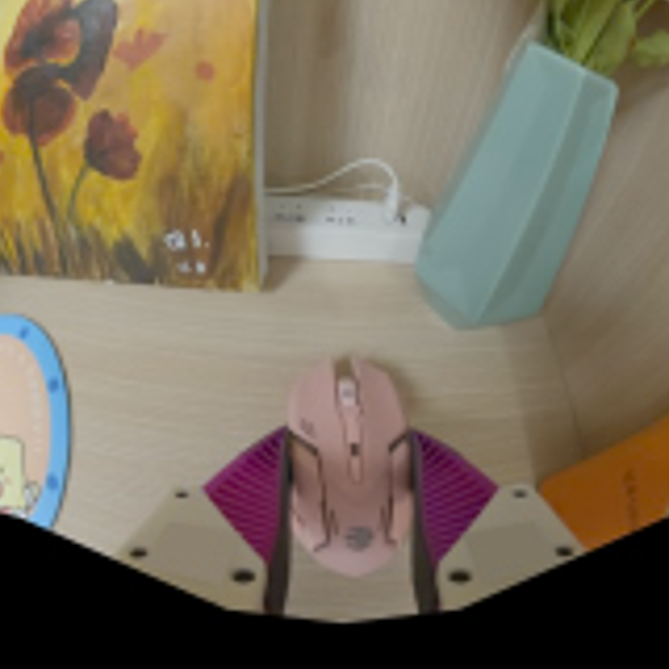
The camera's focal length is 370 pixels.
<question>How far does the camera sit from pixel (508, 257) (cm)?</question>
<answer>18.1 cm</answer>
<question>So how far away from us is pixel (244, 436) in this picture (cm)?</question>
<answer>21.0 cm</answer>
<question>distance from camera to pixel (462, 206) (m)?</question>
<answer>0.186 m</answer>
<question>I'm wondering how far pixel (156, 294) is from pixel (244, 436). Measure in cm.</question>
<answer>13.2 cm</answer>
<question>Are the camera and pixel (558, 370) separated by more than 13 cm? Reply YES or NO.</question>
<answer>YES</answer>
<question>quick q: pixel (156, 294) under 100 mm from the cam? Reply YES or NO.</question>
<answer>NO</answer>
